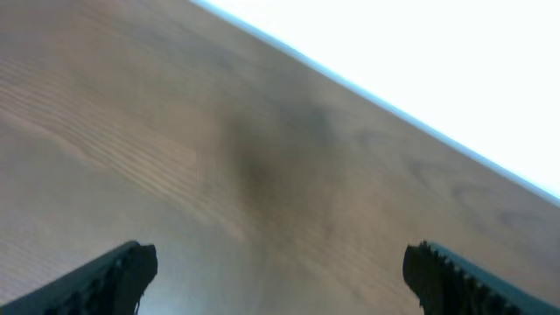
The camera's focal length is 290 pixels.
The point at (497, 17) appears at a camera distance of 35.9 cm.
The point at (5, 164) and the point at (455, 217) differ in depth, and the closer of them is the point at (5, 164).
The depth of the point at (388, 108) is 55.2 cm.
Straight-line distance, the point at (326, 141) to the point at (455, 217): 26.7 cm.
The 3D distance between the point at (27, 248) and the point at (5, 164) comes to 11.2 cm.
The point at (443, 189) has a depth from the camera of 51.5 cm.
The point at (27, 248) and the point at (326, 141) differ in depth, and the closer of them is the point at (27, 248).
